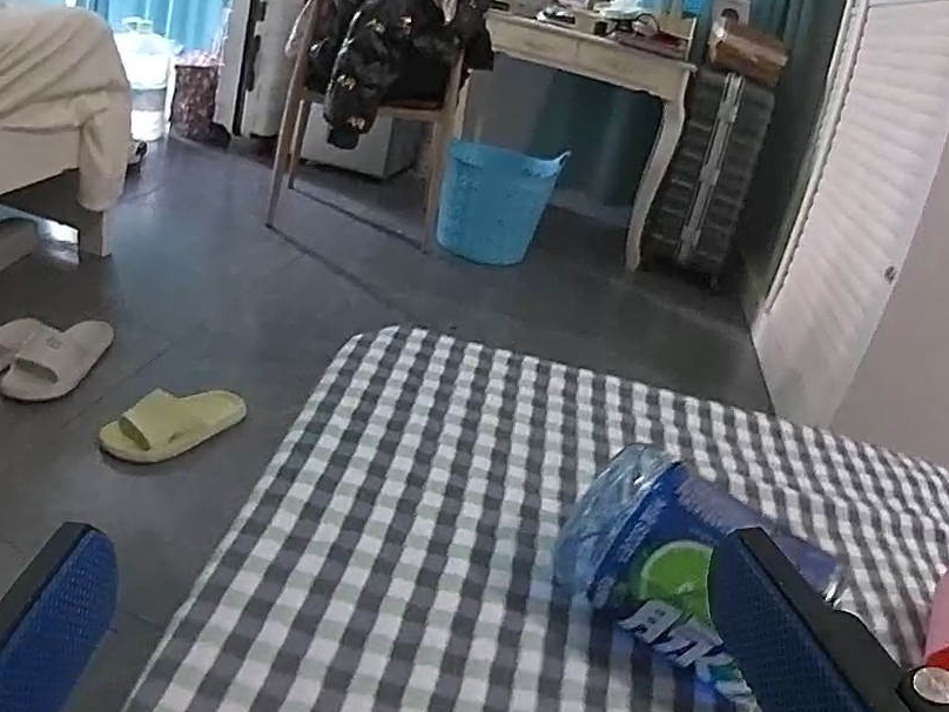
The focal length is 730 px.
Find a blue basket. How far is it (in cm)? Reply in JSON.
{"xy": [498, 193], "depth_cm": 195.3}
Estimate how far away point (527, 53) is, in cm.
216.5
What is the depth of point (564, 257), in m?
2.240
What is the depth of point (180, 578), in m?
0.870
